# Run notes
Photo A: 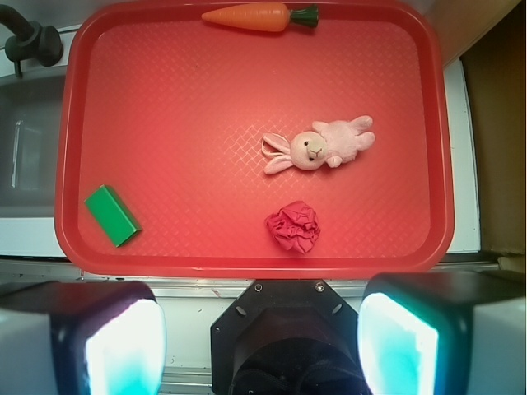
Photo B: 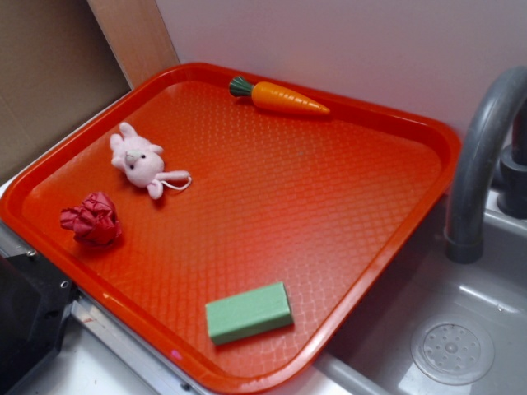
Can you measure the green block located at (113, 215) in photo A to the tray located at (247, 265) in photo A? ~14.8 centimeters.
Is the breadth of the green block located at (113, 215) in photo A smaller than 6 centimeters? Yep.
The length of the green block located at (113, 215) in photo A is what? ~6.2 centimeters.
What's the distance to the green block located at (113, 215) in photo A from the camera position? ~27.7 centimeters.
